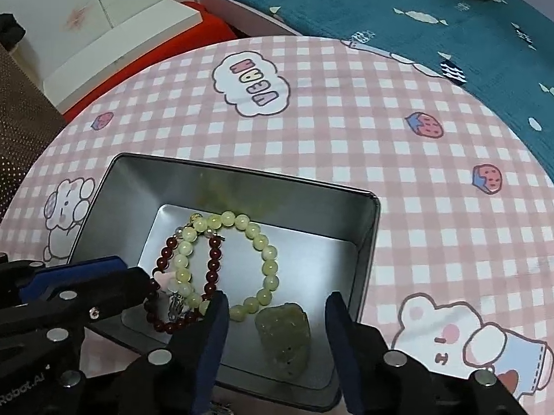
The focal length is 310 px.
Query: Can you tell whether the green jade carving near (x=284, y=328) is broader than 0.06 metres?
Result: no
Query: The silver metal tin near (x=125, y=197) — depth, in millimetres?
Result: Its depth is about 175 millimetres.
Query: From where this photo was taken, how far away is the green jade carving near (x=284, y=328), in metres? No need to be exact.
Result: The green jade carving near (x=284, y=328) sits about 0.17 metres away.
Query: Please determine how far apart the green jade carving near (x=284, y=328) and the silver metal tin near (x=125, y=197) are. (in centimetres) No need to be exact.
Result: It comes to 12 centimetres.
